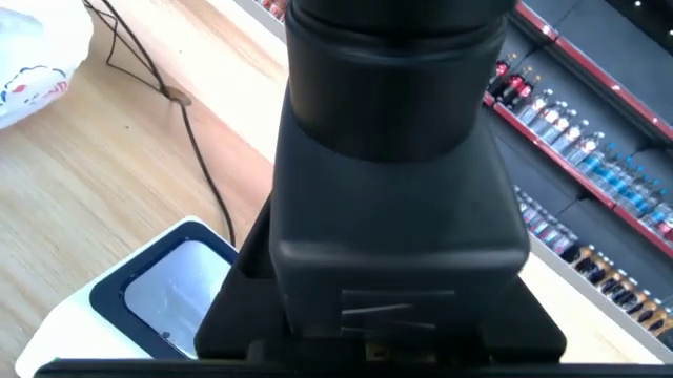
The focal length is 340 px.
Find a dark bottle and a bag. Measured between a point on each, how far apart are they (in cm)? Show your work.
Dark bottle: at (522, 93), depth ≈ 168.6 cm
Bag: at (57, 47), depth ≈ 29.2 cm
Difference across the image ≈ 120.6 cm
Depth difference = 168.6 - 29.2 = 139.4 cm
Distance = √(difference across the image² + depth difference²) = √(120.6² + 139.4²) = 184.3 cm
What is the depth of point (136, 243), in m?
0.29
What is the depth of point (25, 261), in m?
0.23
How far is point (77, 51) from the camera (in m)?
0.31
